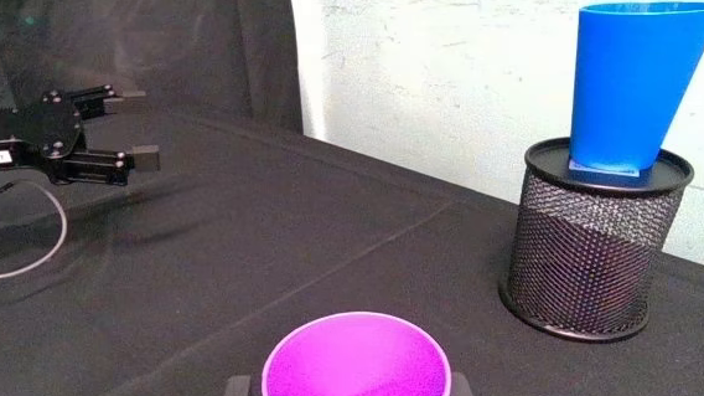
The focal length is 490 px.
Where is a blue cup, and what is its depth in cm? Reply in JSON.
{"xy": [640, 50], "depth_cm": 23.3}
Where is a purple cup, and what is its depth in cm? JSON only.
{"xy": [356, 382], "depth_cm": 17.6}
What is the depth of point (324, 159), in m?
0.577
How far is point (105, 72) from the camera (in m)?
0.793
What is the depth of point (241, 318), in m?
0.327
